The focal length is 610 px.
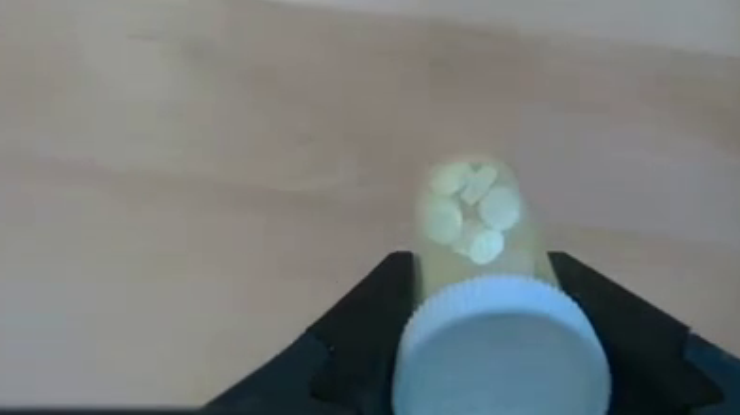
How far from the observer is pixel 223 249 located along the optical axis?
0.162 metres

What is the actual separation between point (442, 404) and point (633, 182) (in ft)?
0.292

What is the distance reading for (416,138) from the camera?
0.472 feet

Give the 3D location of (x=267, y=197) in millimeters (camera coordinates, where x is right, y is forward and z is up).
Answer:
(-25, 155, 3)

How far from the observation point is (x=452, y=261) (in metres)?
0.089

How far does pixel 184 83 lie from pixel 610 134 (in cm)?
10.1

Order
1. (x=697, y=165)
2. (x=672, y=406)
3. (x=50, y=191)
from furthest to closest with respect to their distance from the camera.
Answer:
(x=50, y=191), (x=697, y=165), (x=672, y=406)

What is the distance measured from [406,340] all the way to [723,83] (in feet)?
0.335

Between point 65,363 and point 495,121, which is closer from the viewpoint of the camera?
point 495,121

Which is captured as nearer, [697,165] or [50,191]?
[697,165]

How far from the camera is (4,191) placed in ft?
0.543

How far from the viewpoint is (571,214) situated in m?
0.145

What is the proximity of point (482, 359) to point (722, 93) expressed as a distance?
9.7 centimetres

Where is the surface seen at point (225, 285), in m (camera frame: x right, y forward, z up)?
(-0.037, 0.166, -0.020)

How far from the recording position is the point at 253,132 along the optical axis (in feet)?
0.490

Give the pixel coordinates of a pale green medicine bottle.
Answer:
(489, 310)

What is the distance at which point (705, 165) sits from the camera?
0.445 ft

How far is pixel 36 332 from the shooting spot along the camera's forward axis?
180mm
